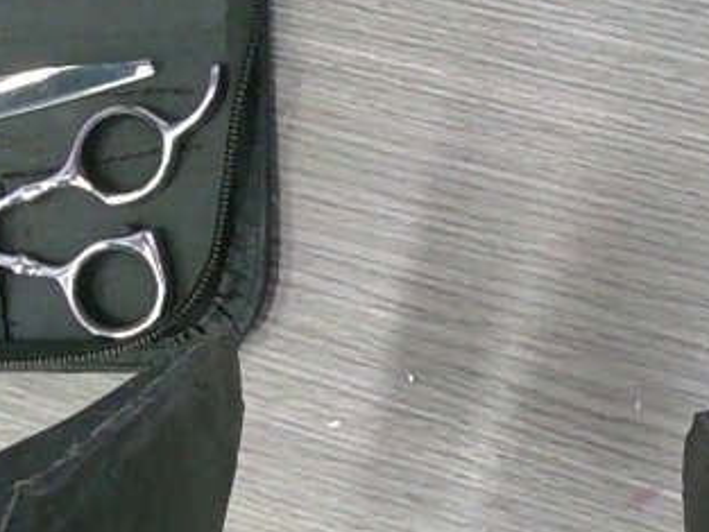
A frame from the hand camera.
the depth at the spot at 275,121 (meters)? Depth: 0.255m.
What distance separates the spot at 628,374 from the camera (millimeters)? Looks like 231mm.
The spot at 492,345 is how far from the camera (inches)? Estimated at 9.5in.
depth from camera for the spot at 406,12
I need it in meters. 0.245m from the camera.
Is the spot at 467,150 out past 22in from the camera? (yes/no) no
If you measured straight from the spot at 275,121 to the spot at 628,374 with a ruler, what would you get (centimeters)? Approximately 10.9cm.
